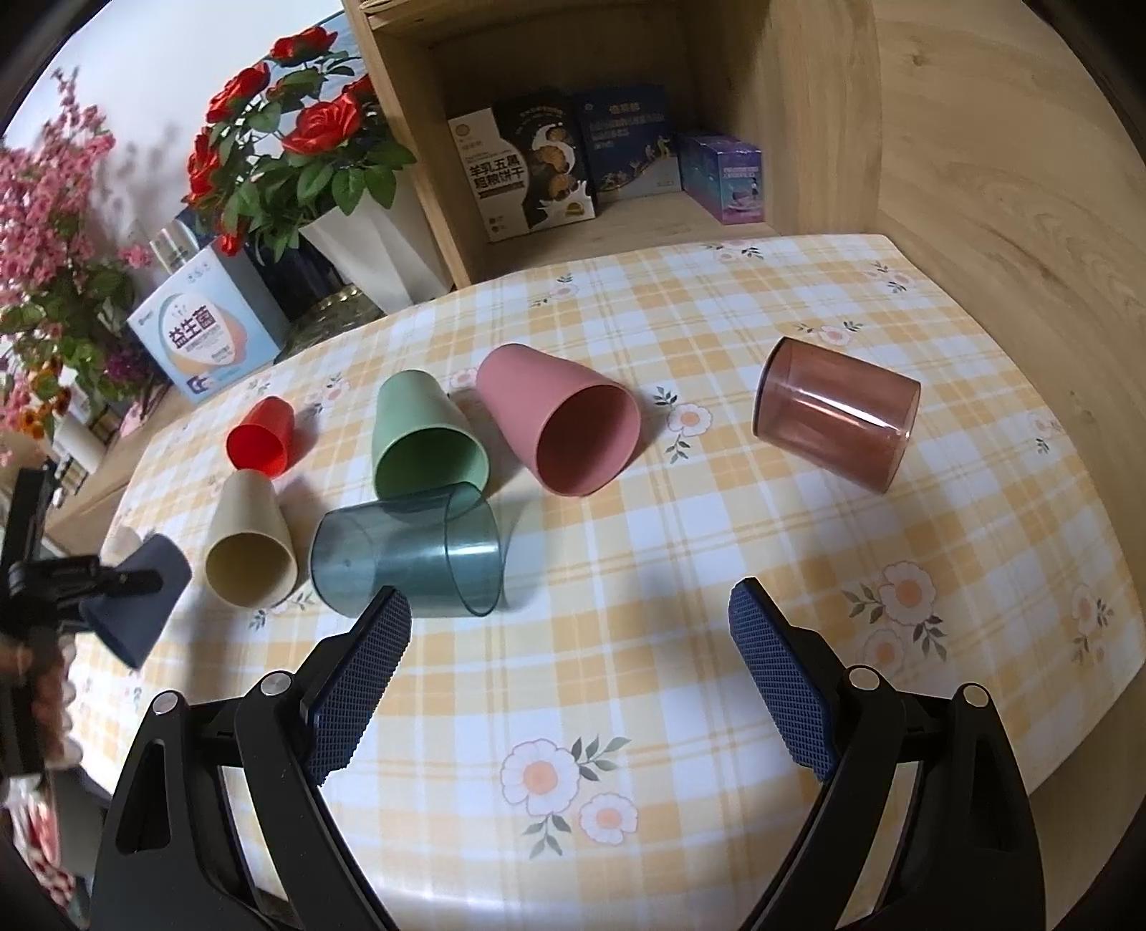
Q: how wide would u say the pink cup at <594, 412> is
Reply in plain English.
A: Somewhere near 6.2 cm.
Q: camera to the green cup at <423, 444> distance pls
Reply in plain English.
A: Its depth is about 30.3 cm.
